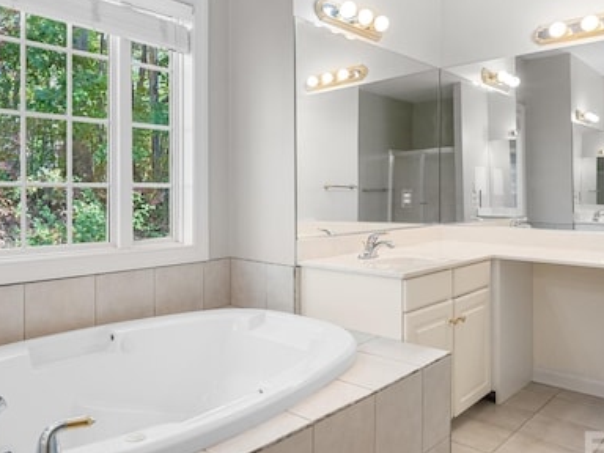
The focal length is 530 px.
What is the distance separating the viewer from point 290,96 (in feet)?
8.32

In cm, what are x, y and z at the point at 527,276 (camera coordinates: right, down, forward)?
(131, 28, 329)

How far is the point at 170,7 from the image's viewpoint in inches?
96.2

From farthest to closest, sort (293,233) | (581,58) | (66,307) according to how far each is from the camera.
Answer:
(581,58) → (293,233) → (66,307)

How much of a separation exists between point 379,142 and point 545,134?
97cm

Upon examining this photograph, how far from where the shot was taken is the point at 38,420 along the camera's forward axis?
5.71 ft

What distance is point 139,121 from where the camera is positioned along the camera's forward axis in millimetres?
2474

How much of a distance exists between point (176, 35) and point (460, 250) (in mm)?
1970

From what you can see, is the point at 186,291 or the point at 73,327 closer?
the point at 73,327

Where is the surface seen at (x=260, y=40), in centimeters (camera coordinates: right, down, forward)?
(-22, -95, 261)

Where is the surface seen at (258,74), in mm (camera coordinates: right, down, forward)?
(-226, -779, 2634)

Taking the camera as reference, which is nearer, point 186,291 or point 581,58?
point 186,291

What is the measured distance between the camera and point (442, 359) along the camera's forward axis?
2.02m

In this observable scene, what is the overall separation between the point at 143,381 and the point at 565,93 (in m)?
2.76

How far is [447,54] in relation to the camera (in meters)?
3.60

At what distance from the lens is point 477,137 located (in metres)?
3.45

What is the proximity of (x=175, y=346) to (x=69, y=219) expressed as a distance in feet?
2.37

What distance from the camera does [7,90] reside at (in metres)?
1.99

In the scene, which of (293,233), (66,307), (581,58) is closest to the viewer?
(66,307)

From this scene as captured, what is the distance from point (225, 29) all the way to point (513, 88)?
1.81m

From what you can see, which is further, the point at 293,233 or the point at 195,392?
the point at 293,233

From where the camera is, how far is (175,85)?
2.60m

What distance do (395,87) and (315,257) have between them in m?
1.26
